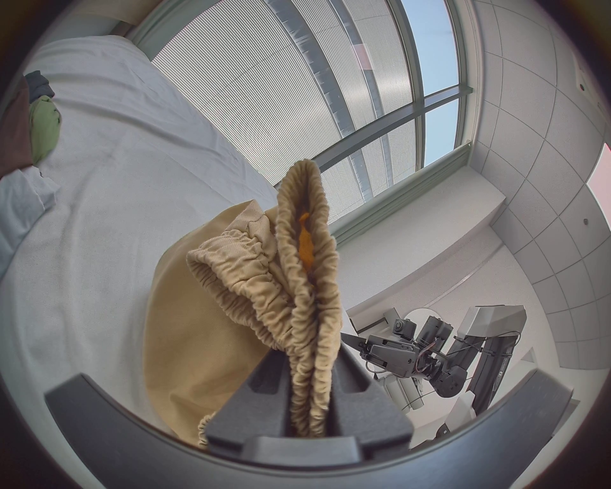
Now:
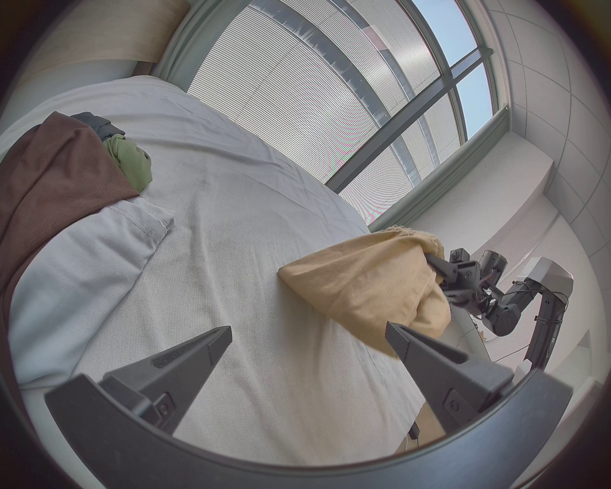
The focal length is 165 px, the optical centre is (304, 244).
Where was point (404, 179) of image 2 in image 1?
[357, 195]
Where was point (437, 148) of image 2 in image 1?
[393, 170]
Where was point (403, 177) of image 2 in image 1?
[356, 193]
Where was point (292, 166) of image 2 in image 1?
[239, 159]
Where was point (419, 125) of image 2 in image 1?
[381, 145]
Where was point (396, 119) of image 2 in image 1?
[360, 133]
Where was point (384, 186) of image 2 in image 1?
[335, 198]
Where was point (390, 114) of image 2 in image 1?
[356, 129]
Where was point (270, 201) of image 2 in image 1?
[186, 189]
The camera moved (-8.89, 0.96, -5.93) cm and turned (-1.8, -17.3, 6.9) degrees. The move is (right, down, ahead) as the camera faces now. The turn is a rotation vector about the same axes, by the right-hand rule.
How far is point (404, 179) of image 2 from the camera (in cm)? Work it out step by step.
Match in image 1: (357, 195)
Lens distortion: too large to triangulate
Depth by eye ≈ 148.9 cm
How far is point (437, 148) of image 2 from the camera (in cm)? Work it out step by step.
Match in image 1: (393, 170)
Lens distortion: too large to triangulate
Depth by eye ≈ 127.1 cm
